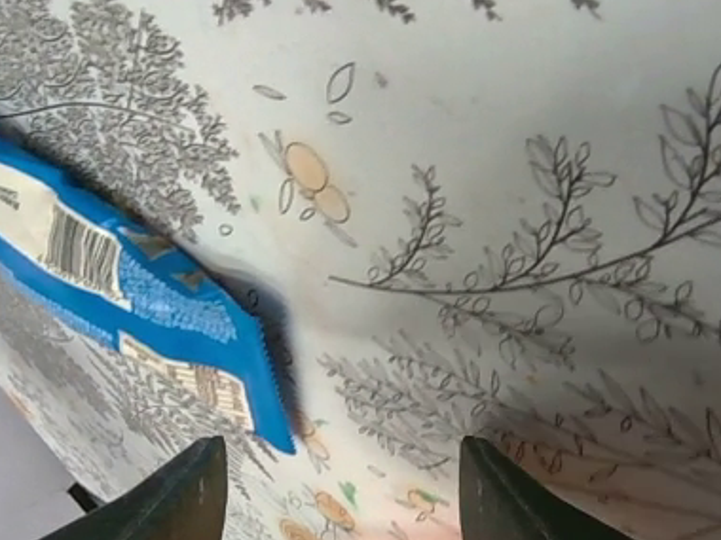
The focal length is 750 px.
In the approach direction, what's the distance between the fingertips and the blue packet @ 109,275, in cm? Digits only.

5.8

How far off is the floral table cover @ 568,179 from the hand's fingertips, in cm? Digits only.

7.5

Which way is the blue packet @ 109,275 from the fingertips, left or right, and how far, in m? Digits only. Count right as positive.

-0.060

